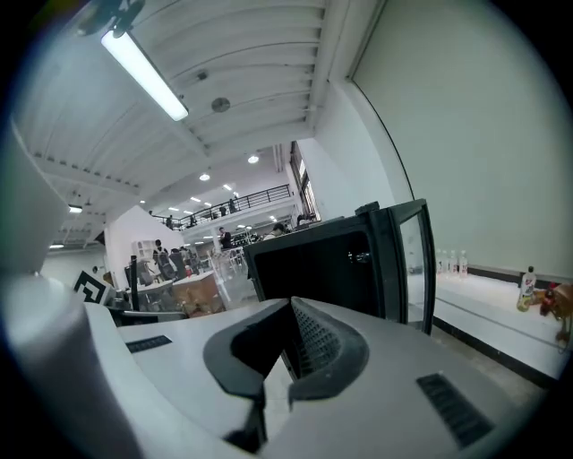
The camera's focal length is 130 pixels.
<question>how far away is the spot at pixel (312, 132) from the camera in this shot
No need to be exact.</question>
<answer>About 228 cm</answer>
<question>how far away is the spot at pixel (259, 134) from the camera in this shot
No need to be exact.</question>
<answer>About 221 cm</answer>
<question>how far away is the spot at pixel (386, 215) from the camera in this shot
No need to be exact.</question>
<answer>About 21 cm</answer>
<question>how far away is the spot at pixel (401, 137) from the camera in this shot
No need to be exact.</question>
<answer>About 93 cm</answer>
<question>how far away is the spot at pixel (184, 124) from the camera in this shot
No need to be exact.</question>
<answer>About 142 cm</answer>
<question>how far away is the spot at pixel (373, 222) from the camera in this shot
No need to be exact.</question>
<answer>About 24 cm</answer>
